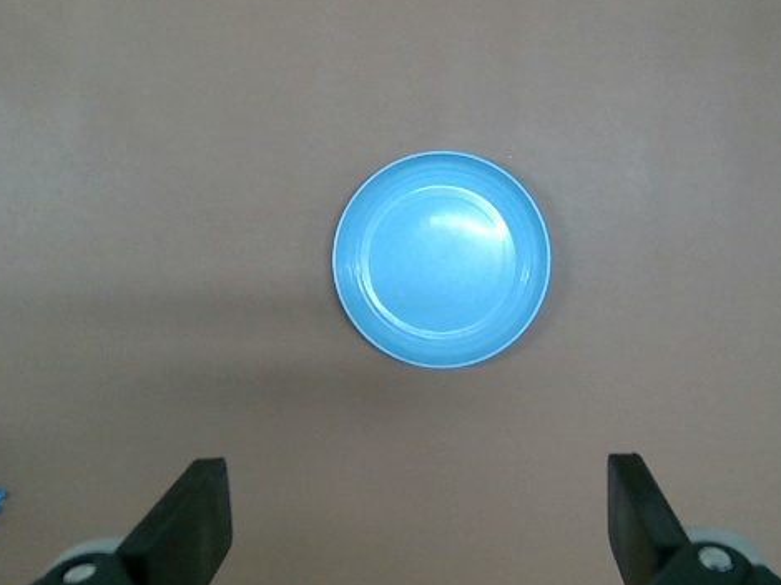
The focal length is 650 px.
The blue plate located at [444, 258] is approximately 19.8 cm in width.
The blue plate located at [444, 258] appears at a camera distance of 60.2 cm.
